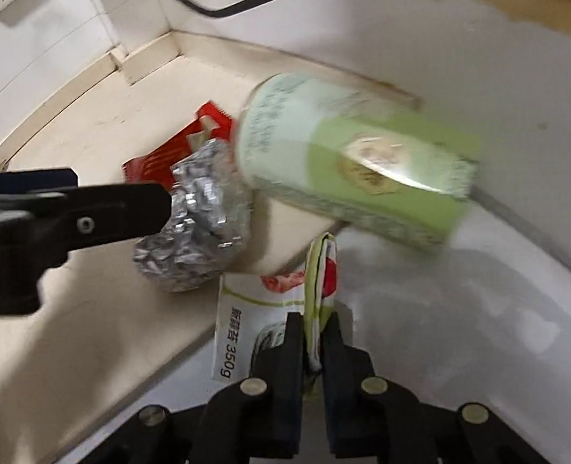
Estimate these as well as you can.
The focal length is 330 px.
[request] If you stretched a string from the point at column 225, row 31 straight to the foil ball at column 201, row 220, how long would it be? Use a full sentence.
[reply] A straight line from the point at column 225, row 31 to the foil ball at column 201, row 220 would be 0.223 metres long.
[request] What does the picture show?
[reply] A black gripper holds a piece of printed packaging near a green can, a crumpled ball of foil and a red wrapper.
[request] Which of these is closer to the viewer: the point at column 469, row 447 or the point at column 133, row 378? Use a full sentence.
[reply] Of the point at column 469, row 447 and the point at column 133, row 378, the one in front from the camera's view is the point at column 469, row 447.
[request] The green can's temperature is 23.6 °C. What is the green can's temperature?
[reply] The green can's temperature is 23.6 °C.
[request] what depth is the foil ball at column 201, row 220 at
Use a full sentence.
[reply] The range from the camera to the foil ball at column 201, row 220 is 0.150 metres.
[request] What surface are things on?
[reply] A cream and pale grey surface.
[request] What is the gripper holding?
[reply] It is holding a folded piece of white, green and red printed packaging.
